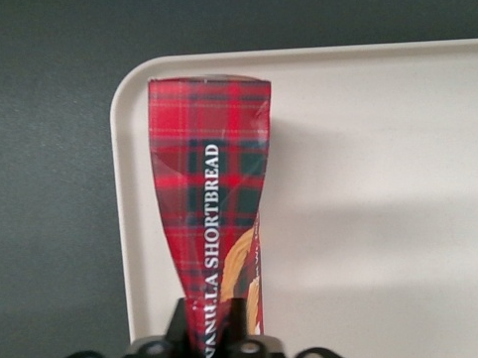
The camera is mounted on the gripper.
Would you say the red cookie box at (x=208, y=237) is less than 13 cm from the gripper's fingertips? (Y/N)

Y

